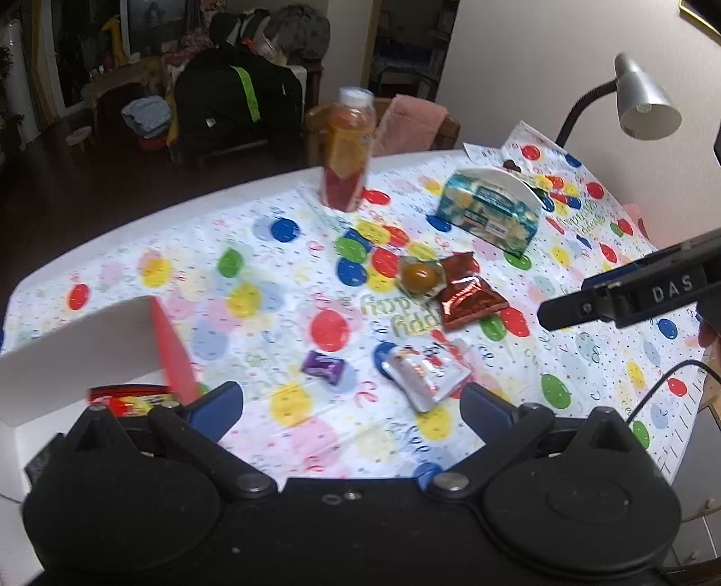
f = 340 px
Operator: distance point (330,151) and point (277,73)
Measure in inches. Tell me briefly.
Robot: The distance from point (330,151) to point (277,73) is 59.0 in.
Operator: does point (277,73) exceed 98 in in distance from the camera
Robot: no
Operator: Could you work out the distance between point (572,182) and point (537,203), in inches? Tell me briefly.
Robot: The distance of point (572,182) from point (537,203) is about 12.9 in.
